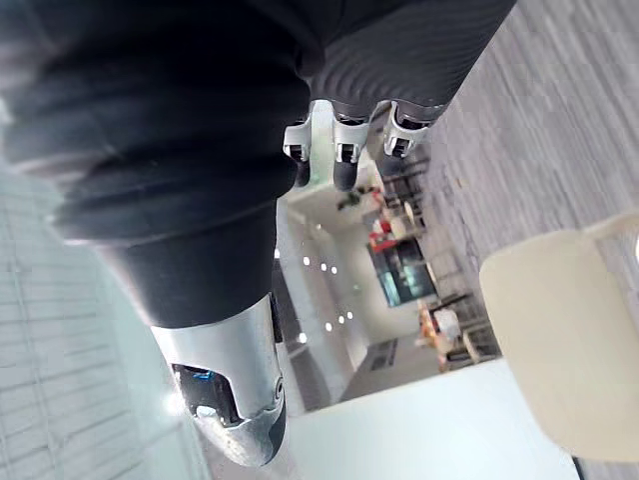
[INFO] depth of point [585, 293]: 449 mm
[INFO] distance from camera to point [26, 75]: 41 mm
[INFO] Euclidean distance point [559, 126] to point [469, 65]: 1536 mm
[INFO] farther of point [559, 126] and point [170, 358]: Point [559, 126]
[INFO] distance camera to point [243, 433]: 91 mm
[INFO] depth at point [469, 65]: 102 mm
